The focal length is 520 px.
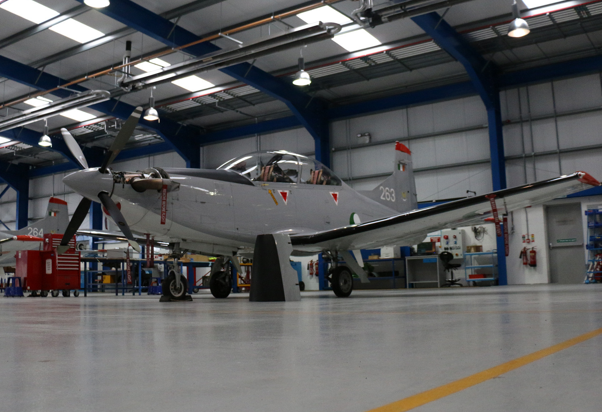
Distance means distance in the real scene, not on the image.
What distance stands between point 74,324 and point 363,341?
2192 millimetres

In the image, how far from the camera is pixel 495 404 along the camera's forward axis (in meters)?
1.02

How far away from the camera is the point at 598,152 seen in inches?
712

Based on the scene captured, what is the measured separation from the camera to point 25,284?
13.5 m

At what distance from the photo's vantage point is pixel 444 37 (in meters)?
15.6

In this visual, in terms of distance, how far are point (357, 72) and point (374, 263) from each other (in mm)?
7881

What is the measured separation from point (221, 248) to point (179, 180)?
1.61 metres

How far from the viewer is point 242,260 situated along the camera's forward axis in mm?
21002

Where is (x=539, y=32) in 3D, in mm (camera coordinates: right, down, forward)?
(7686, -5598, 16706)

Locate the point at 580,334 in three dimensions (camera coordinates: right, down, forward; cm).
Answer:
(118, 54, 219)

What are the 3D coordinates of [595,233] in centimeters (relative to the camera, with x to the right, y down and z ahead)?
(1028, 94, 1804)

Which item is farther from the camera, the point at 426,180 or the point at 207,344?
the point at 426,180

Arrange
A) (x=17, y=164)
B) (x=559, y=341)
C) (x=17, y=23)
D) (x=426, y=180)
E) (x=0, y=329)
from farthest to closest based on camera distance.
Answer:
(x=17, y=164), (x=426, y=180), (x=17, y=23), (x=0, y=329), (x=559, y=341)

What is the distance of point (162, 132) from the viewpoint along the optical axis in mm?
24244

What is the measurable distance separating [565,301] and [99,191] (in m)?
5.80

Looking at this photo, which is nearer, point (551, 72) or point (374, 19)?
point (374, 19)

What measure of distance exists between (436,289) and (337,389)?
15647 mm

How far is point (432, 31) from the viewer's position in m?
14.9

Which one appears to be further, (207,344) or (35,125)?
(35,125)

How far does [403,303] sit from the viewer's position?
19.1 feet

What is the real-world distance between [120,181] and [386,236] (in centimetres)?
455

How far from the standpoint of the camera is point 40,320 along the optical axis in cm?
403

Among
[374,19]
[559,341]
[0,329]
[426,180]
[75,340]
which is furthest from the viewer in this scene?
[426,180]
